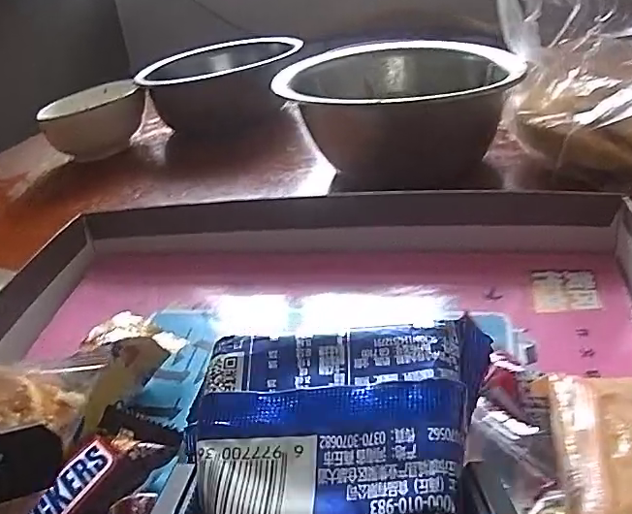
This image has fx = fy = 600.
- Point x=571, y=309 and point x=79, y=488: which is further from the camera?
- point x=571, y=309
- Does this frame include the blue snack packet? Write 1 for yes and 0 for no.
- 1
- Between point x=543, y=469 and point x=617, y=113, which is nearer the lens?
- point x=543, y=469
